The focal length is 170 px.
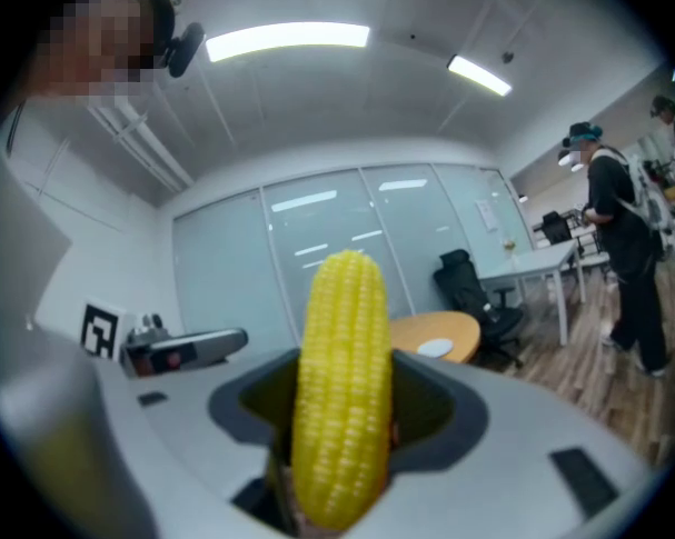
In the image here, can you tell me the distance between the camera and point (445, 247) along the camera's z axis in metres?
1.650

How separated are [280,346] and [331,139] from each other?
2.314 metres

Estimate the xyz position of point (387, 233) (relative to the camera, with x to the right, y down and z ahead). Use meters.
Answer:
(0.494, -0.354, 1.596)

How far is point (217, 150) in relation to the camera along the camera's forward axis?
5.117 feet

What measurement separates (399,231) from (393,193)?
44.8cm

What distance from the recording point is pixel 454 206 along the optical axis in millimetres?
1763

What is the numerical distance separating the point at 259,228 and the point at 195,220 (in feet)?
2.532

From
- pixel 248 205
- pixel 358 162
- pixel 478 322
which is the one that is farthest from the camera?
pixel 358 162

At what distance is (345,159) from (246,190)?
1125 mm

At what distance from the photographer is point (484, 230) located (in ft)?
5.835

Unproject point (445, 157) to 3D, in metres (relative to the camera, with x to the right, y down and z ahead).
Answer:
(1.565, -1.654, 1.914)

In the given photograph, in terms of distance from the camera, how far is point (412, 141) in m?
1.884

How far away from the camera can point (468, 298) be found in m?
1.276

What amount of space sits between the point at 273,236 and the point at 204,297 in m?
0.881

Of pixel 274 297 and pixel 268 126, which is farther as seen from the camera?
pixel 268 126

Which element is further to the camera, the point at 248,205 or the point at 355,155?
the point at 355,155

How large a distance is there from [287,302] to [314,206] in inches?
37.12

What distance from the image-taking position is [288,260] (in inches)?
57.69

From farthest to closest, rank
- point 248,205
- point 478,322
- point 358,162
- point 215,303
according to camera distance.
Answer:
point 358,162 → point 248,205 → point 215,303 → point 478,322

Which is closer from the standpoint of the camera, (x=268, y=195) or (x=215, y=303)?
(x=215, y=303)

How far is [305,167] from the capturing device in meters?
1.631

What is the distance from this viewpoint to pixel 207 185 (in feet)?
4.880

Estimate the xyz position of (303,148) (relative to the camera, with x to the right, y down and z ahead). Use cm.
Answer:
(-40.5, -139.4, 167.0)
